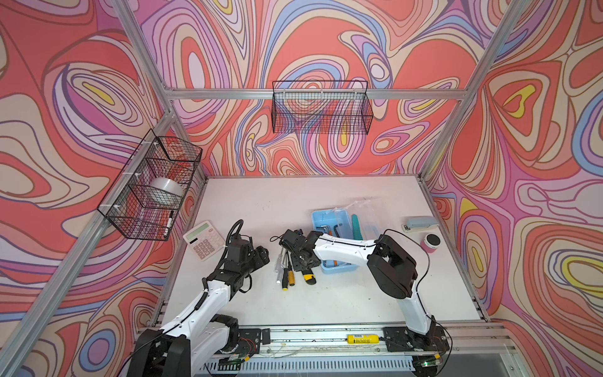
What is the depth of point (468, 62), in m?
0.85
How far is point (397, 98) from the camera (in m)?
0.98
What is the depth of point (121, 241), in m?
0.71
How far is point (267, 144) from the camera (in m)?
1.13
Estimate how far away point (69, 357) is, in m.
0.55
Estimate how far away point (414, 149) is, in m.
1.17
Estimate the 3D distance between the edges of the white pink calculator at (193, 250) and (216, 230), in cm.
11.8
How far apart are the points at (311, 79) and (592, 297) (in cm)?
102.0
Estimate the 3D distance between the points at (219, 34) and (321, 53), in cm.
36.2
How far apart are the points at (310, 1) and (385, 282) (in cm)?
86.4
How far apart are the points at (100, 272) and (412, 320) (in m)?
0.86
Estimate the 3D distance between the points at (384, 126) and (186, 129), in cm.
90.7
